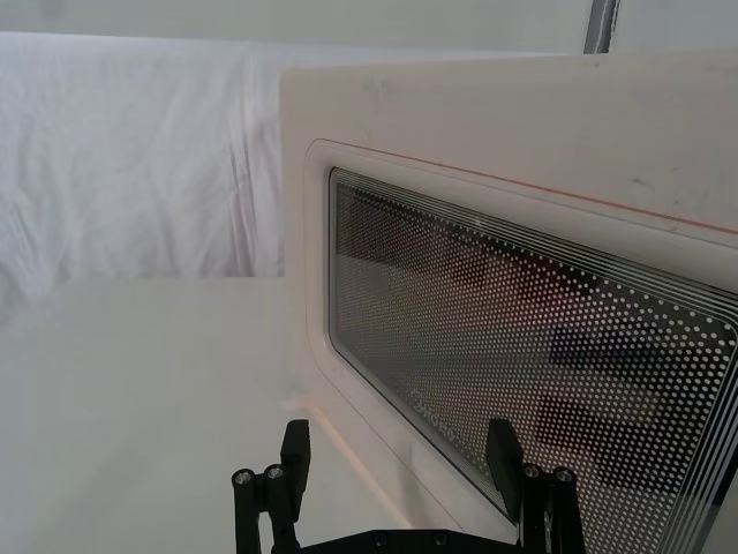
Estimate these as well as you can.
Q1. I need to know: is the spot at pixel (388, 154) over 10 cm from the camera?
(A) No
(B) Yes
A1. B

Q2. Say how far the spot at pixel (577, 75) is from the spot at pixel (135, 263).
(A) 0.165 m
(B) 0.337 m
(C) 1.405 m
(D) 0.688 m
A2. D

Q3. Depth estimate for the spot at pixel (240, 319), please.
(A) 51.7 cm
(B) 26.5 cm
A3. A

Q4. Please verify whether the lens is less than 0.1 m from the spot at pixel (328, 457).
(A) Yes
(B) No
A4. B

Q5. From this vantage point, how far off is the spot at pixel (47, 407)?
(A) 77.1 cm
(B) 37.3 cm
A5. B

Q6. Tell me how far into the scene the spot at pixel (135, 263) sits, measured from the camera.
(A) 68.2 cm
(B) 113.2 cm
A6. A

